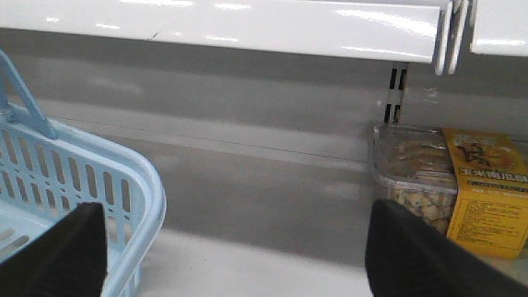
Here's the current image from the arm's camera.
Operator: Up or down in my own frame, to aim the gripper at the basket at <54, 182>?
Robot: Down
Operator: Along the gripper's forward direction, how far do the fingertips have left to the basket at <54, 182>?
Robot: 27.8 centimetres
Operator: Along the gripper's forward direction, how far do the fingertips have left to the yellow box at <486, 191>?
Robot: 29.9 centimetres
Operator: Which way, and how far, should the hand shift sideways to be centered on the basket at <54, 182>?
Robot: Left: 16.8 centimetres
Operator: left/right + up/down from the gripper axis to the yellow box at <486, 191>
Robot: Right: 25.2 centimetres, down: 15.6 centimetres
